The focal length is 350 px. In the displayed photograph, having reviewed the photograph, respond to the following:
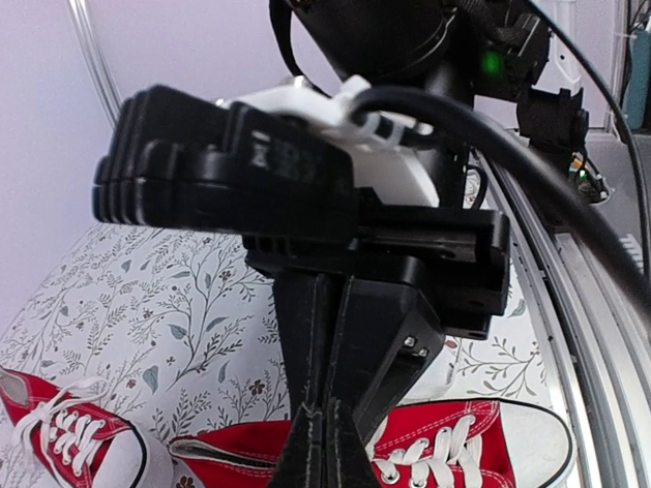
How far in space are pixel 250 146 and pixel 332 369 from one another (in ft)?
0.266

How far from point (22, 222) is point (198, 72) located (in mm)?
425

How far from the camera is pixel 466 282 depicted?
0.370ft

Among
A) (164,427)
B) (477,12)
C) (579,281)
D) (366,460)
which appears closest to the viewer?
(366,460)

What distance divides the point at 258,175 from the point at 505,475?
0.658 ft

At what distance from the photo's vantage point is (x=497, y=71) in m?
0.153

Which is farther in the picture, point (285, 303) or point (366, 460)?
point (285, 303)

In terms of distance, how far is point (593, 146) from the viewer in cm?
48.3

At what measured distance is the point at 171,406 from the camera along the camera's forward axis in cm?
27.3

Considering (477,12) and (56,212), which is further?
(56,212)

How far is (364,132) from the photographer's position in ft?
0.247

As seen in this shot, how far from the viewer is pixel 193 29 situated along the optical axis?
536 mm

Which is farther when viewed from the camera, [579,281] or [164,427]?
[579,281]

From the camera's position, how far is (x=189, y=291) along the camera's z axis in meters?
0.395

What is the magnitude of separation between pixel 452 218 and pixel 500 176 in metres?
0.434

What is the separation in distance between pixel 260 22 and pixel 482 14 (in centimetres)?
49.9

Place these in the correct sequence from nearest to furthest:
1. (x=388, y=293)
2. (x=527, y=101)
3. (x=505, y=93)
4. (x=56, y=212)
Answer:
(x=388, y=293) < (x=505, y=93) < (x=527, y=101) < (x=56, y=212)

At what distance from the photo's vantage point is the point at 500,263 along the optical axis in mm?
101

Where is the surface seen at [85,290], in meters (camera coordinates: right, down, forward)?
(-0.354, 0.069, 0.436)

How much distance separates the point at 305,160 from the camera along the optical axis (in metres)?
0.068

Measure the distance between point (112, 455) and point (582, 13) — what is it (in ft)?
2.798

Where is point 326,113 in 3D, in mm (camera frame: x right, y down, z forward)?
(0, -26, 68)

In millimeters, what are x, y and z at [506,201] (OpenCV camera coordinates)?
(240, -56, 424)
